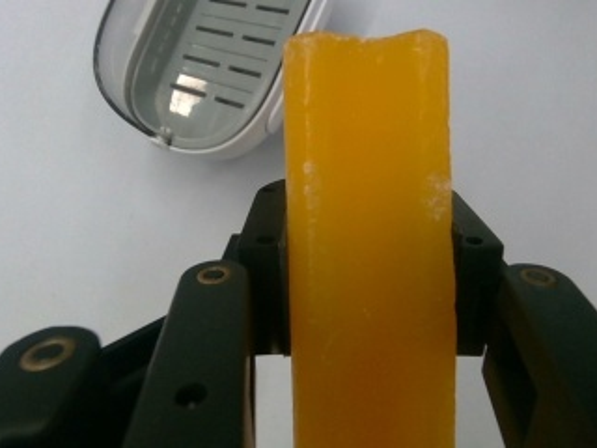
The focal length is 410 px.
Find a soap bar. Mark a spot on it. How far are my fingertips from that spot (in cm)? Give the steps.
Where the fingertips would meet: pixel (344, 206), depth ≈ 10.8 cm
Soap bar: pixel (370, 245), depth ≈ 7.8 cm
Forward = object depth − fingertip depth = 7.8 − 10.8 = -3.0 cm
Right of the fingertips ≈ 0.4 cm
Down from the fingertips ≈ 0.9 cm
Distance = √(forward² + right² + down²) = √((-3.0)² + 0.4² + 0.9²) = 3.2 cm
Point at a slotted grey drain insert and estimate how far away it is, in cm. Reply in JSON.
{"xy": [213, 64], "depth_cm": 20.1}
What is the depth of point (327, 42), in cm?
7.9
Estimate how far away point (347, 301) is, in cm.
7.8
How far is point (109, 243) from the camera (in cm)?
23.3
